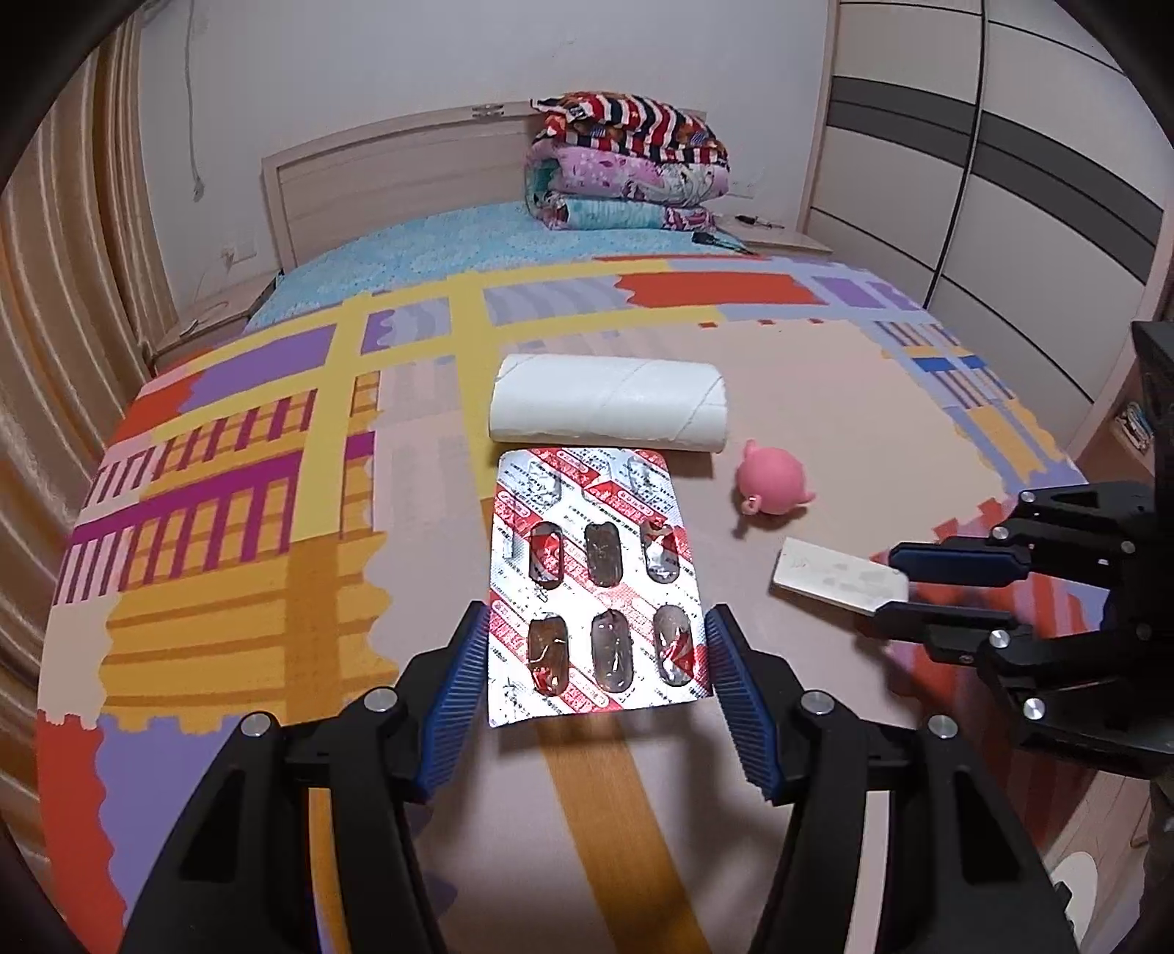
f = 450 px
- How is the used red-and-silver pill blister pack positioned relative to the camera? Give its x, y, z in cm, where the axes are x right, y down, z forward.
= -0.2, 2.2, 12.2
- Where is the pink pig toy located with respect to the camera? Answer as x, y, z in cm, with axes x right, y down, z forward.
= 6.8, -0.5, 16.9
- Determine the 3D coordinates of the white cardboard tube in the camera frame, defined as x right, y down, z forward, and express them in cm.
= 0.4, -4.0, 17.5
